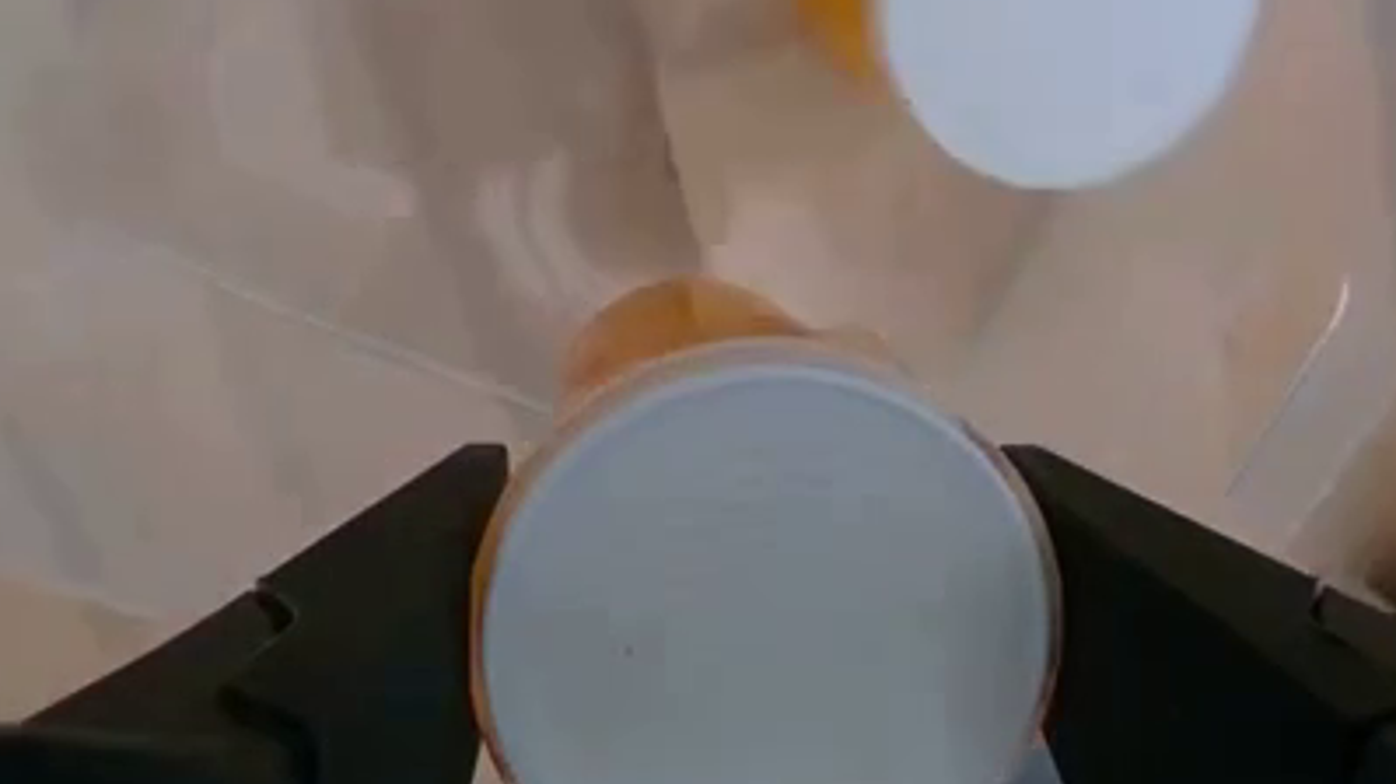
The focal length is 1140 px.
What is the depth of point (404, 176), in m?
0.201
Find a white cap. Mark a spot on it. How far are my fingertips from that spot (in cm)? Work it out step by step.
Where the fingertips would meet: at (769, 491), depth ≈ 10.9 cm
White cap: at (764, 621), depth ≈ 8.7 cm
Forward = object depth - fingertip depth = 8.7 - 10.9 = -2.2 cm
Right of the fingertips ≈ -0.2 cm
Down from the fingertips ≈ 0.6 cm
Total distance = √(forward² + right² + down²) = √((-2.2)² + (-0.2)² + 0.6²) = 2.3 cm
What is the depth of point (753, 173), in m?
0.205
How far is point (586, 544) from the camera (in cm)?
8.5
